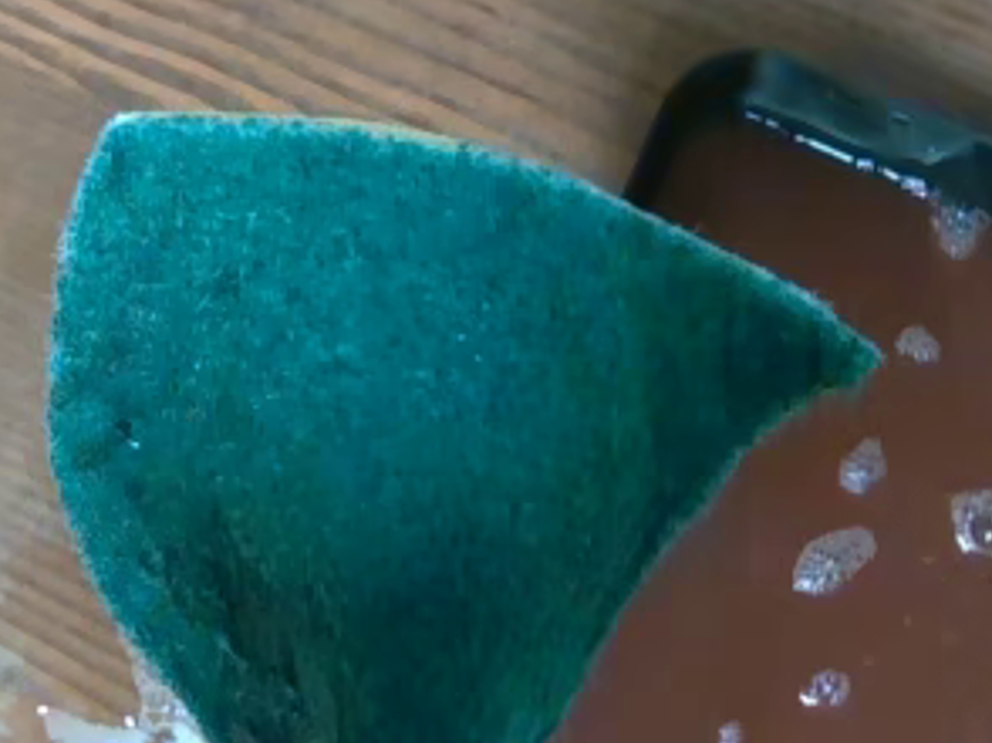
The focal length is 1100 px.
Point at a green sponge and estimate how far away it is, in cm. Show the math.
Location: (420, 379)
Edge pixels: (146, 655), (549, 174)
Size in the image = √((549 − 146)² + (655 − 174)²) = 628 px
Physical size ≈ 5.3 cm
Depth = focal length × physical size ÷ size in the image = 1100 × 5.3 ÷ 628 = 9.3 cm
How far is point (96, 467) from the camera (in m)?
0.095
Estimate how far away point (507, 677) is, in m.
0.085
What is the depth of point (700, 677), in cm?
31.8
